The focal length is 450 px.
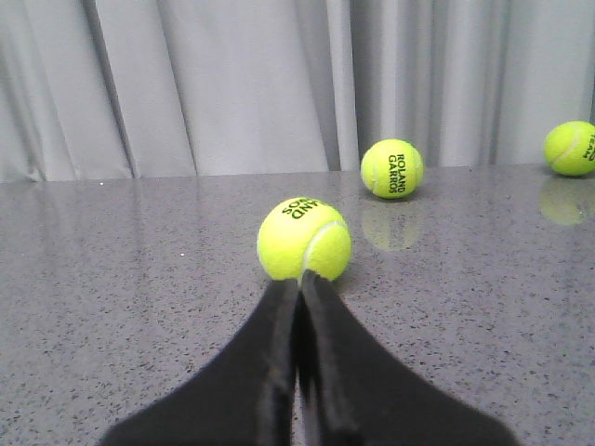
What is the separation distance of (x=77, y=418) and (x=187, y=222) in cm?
27.8

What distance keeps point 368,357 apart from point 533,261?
0.328 metres

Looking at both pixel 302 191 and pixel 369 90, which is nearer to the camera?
pixel 302 191

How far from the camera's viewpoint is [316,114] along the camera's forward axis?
2.100 feet

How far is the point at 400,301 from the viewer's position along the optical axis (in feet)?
1.039

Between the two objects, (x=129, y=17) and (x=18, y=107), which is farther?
(x=18, y=107)

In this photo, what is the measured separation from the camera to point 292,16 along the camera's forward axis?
0.596 metres

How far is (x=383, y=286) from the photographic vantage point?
338 millimetres

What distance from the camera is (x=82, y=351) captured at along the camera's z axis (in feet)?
0.945

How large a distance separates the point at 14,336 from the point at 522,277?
14.09 inches

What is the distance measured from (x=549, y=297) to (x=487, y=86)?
1.241 feet

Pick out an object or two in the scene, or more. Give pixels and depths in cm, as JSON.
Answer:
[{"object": "ball", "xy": [305, 238], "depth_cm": 30.5}]

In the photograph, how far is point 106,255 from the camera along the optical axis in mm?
430

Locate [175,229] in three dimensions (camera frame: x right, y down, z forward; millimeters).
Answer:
(-130, 28, 481)

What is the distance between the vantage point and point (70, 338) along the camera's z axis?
302mm

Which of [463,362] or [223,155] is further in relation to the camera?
[223,155]

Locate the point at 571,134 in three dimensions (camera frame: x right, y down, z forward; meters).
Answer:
(0.315, -0.079, 0.530)

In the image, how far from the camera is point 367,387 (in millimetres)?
69
